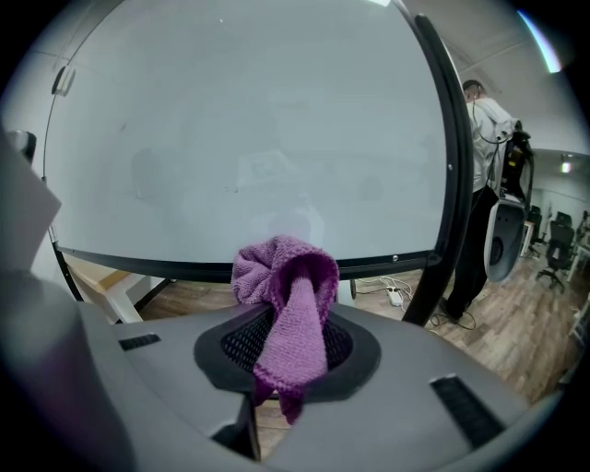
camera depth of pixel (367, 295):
997 millimetres.
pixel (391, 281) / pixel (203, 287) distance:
1794 millimetres.
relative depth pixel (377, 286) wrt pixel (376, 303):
171 millimetres.
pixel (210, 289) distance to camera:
1145 millimetres.
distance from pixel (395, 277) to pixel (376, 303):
474 millimetres.
